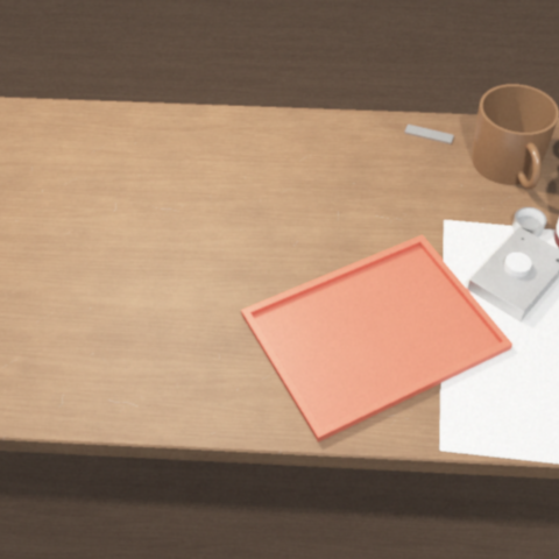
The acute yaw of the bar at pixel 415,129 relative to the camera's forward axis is 67 degrees.
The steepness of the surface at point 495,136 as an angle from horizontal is 89 degrees.
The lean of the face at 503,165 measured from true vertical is 4 degrees.
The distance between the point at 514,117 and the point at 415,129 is 0.136m.
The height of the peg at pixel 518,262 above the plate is 0.012m.
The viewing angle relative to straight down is 39 degrees.
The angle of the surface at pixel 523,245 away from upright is 89 degrees.
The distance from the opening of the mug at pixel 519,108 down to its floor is 0.084m.
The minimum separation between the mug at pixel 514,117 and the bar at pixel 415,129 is 0.033m.
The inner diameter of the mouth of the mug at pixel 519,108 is 0.093m.
